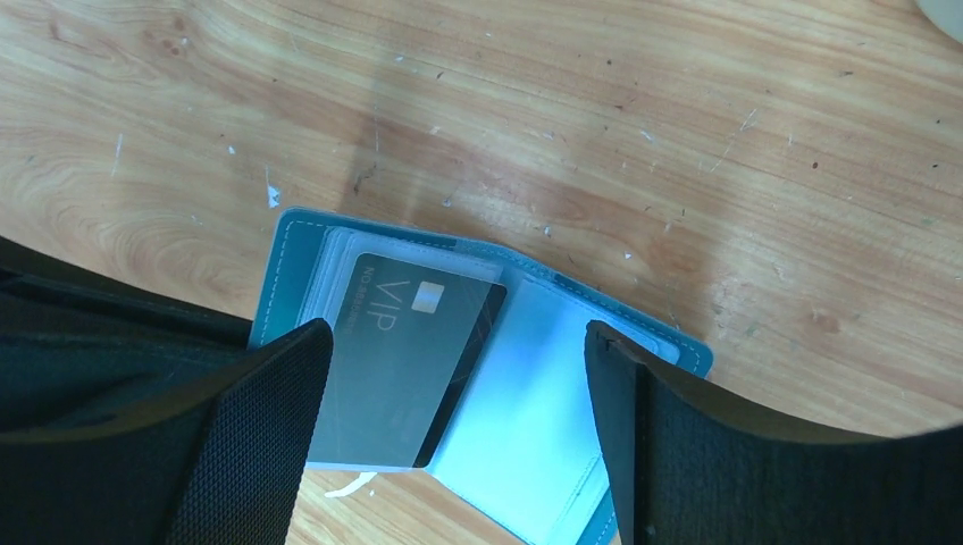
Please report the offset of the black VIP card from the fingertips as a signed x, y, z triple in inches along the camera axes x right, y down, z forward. [-0.5, -0.2, 0.6]
